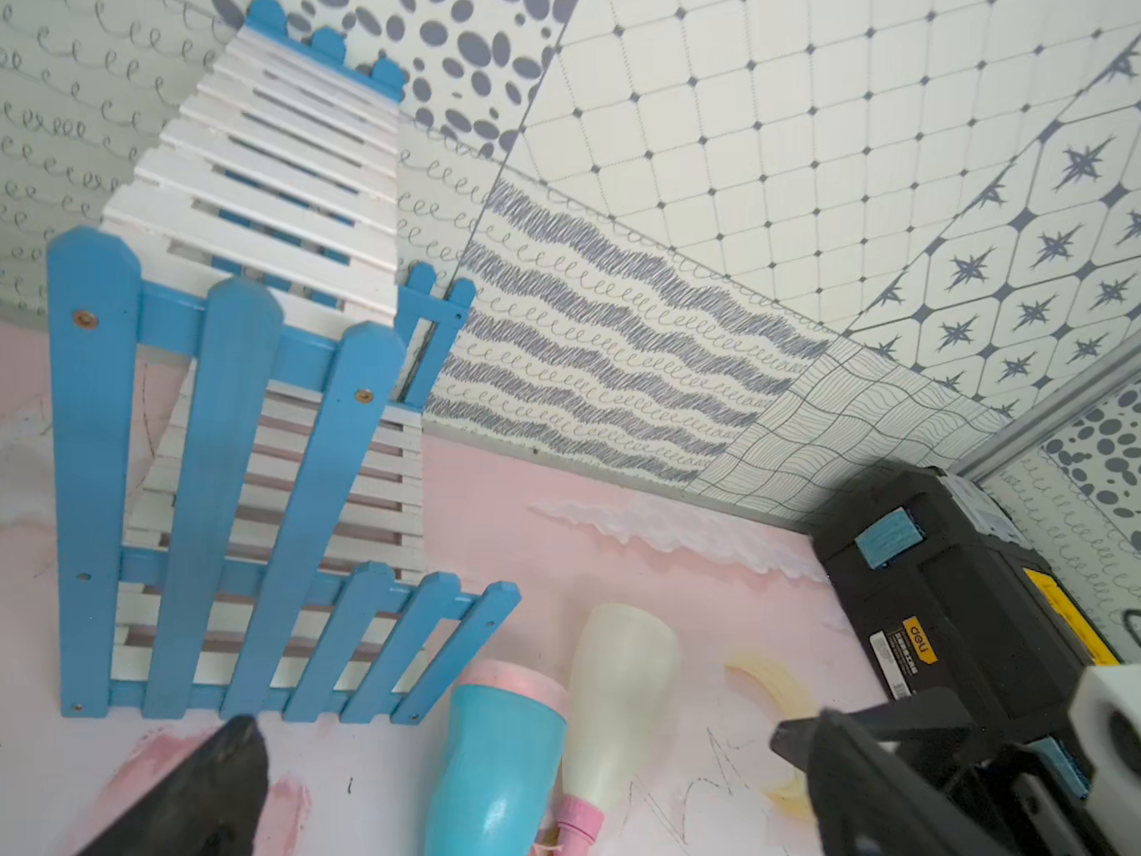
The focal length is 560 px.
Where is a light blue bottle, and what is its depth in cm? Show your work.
Location: (510, 704)
Edges: (434, 793), (544, 815)
Apparent size = √((544 - 434)² + (815 - 793)²) = 112 px
Real size ≈ 6.7 cm
Distance from the camera = focal length × real size / apparent size = 560 × 6.7 / 112 = 33.5 cm
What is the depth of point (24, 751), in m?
0.300
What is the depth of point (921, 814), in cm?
7.0
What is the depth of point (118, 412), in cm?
18.9
